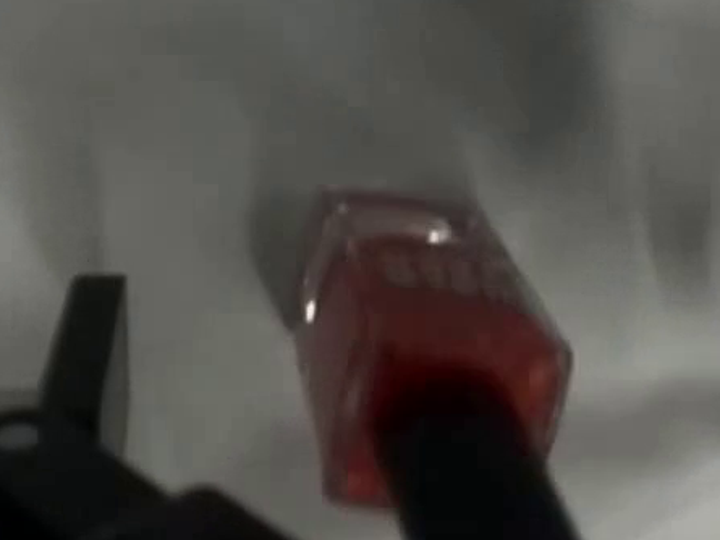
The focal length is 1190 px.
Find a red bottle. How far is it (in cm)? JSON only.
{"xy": [423, 312], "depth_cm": 14.4}
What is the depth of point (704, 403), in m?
0.189
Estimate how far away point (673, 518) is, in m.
0.195
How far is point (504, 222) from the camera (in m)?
0.178
